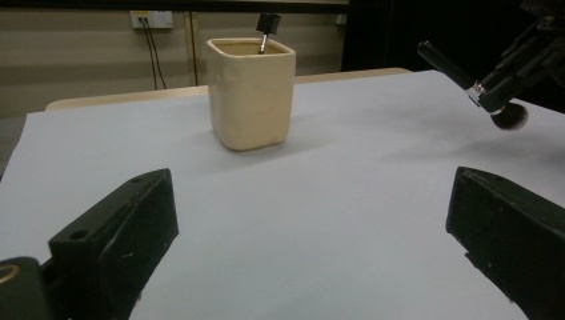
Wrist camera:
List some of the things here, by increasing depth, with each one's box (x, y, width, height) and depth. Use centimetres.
beige ceramic cup: [207, 39, 89, 112], 29.2 cm
white power outlet: [131, 11, 42, 17], 125.9 cm
white power outlet: [336, 15, 10, 12], 173.9 cm

